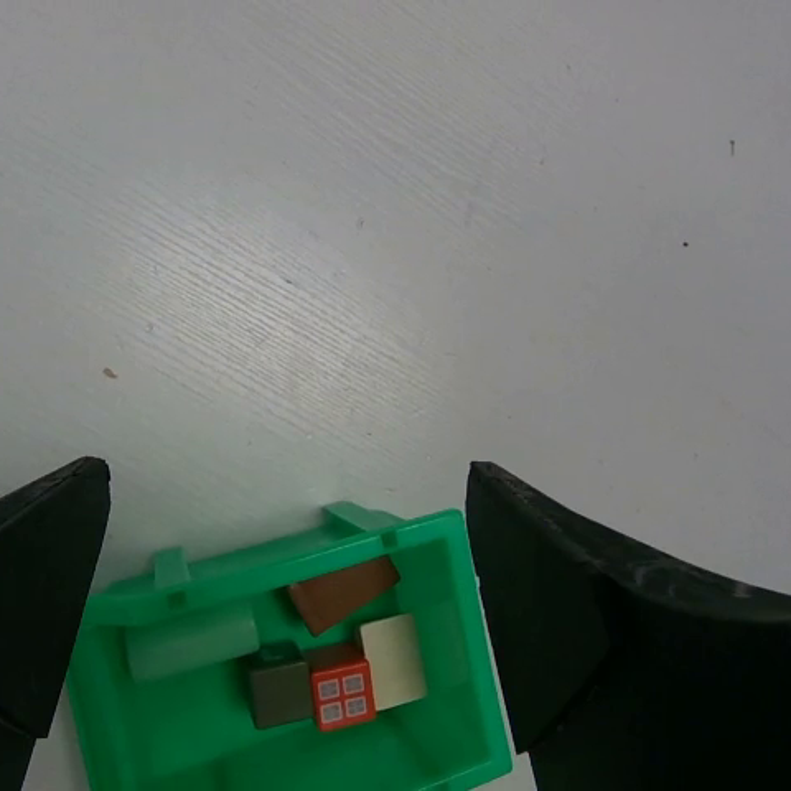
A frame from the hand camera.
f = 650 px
Between the pale green block at 190,648 and the cream block at 389,661, which object is the closer one to the gripper's fingertips?
Answer:
pale green block
Of the brown block at 345,595 and the bright green bin at 289,566, which one is closer to the gripper's fingertips?
Answer:
bright green bin
Seen in this image, does the gripper lie right or left of the red block at 345,694?
Answer:
left
To move the cream block at 389,661 onto the spot where the dark grey block at 279,694 is, which way and how far in camera left/right, up/down and forward/back? (Unit: meters)
Answer:
left by 0.05 / down by 0.01 / back by 0.02
